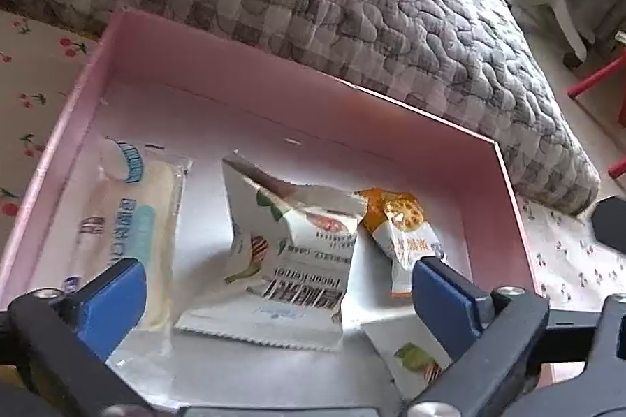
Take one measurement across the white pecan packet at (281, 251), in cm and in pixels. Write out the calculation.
Physical span ≈ 7.3 cm
Endpoints: (255, 344), (301, 184)
Span in pixels = sqrt((301 - 255)^2 + (344 - 184)^2) = 166 px
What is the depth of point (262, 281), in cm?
20.3
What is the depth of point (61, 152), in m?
0.211
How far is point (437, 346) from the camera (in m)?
0.214
